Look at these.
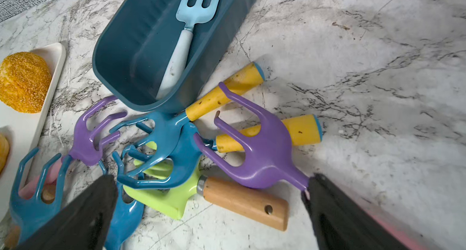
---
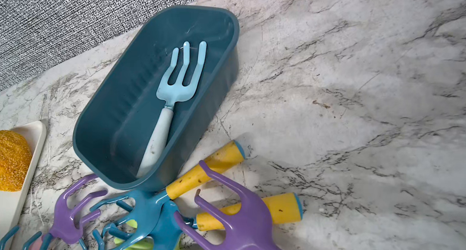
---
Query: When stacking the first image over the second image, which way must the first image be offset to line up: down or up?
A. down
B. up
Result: A. down
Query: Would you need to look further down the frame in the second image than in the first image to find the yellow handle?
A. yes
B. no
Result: A. yes
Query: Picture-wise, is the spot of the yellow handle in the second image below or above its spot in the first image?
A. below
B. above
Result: A. below
